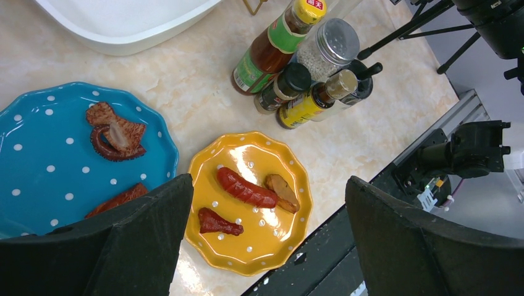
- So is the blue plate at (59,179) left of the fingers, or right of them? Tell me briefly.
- Left, judging by the image.
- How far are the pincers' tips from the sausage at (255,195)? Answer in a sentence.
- It measures 215 millimeters.
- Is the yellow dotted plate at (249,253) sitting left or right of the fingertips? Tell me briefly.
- Left!
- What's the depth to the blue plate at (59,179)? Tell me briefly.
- 296 millimeters.
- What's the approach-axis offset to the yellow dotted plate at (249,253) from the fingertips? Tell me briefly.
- 45 millimeters in the pointing direction.
